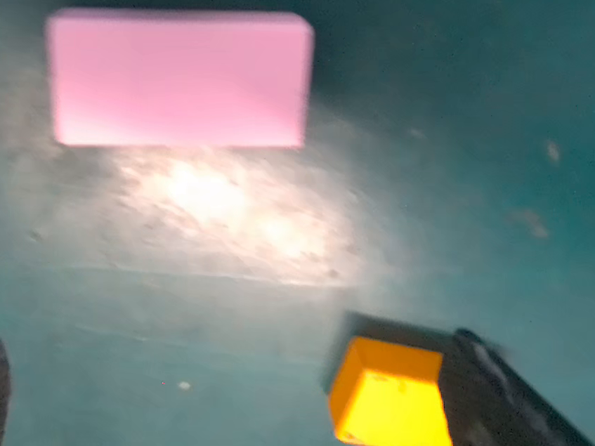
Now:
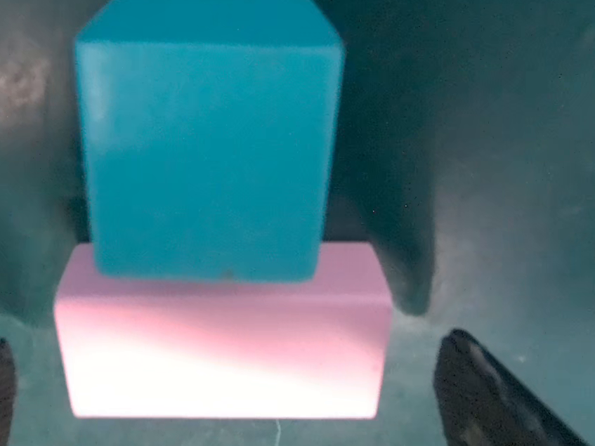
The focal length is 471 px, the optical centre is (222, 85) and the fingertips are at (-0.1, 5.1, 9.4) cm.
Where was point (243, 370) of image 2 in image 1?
[197, 92]
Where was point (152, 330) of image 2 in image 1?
[126, 50]
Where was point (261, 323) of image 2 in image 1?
[212, 48]
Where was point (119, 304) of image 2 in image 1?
[101, 26]
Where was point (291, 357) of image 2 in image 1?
[235, 81]
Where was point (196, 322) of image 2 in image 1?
[161, 46]
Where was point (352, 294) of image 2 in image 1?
[280, 27]
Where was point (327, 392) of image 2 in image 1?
[262, 116]
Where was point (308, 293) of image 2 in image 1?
[247, 24]
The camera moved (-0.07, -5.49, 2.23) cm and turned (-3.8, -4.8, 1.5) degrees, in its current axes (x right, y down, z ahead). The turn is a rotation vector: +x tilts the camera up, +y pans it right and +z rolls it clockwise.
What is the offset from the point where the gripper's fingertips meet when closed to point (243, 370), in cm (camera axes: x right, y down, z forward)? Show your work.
Match in image 1: (197, 92)
Lens distortion: small
Corrected for the turn = (197, 92) rotated by (3.8, 4.8, -1.5) degrees = (236, 61)
Parallax in y = 61 - 370 = -309 px
Pixels from centre = 61 - 85 = -24 px
Depth = (focal length · move down - pixels from centre · move ahead) / parallax = (471 · (-5.49) - (-24) · 2.23) / (-309) = (-2585.79 - (-53.52)) / (-309) = -2532.27 / (-309) = 8.2 cm
Right of the camera ≈ 0.4 cm
Down from the camera ≈ 4.6 cm
Offset = (right, down, depth) - fingertips = (0.4, 4.6, 8.2) - (-0.1, 5.1, 9.4) = (0.5, -0.5, -1.2) cm
Between the fingers? yes
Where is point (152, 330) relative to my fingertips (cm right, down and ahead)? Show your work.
Match in image 1: (126, 50)
Lens distortion: small
Corrected for the turn = (126, 50) rotated by (3.8, 4.8, -1.5) degrees = (165, 21)
Parallax in y = 21 - 330 = -309 px
Pixels from centre = 21 - 85 = -64 px
Depth = (focal length · move down - pixels from centre · move ahead) / parallax = (471 · (-5.49) - (-64) · 2.23) / (-309) = (-2585.79 - (-142.72)) / (-309) = -2443.07 / (-309) = 7.9 cm
Right of the camera ≈ -1.2 cm
Down from the camera ≈ 3.8 cm
Offset = (right, down, depth) - fingertips = (-1.2, 3.8, 7.9) - (-0.1, 5.1, 9.4) = (-1.1, -1.3, -1.5) cm
Between the fingers? maybe
